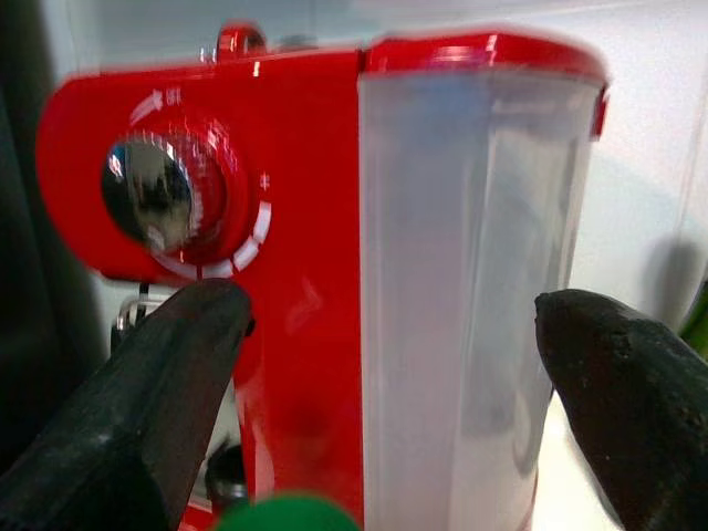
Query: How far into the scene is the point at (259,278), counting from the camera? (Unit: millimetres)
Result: 172 millimetres
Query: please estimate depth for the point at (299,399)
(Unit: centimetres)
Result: 18 centimetres
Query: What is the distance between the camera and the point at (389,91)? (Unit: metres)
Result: 0.13 metres
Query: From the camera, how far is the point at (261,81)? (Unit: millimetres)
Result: 150 millimetres
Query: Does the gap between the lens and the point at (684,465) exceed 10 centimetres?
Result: no
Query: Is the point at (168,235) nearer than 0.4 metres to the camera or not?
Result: yes
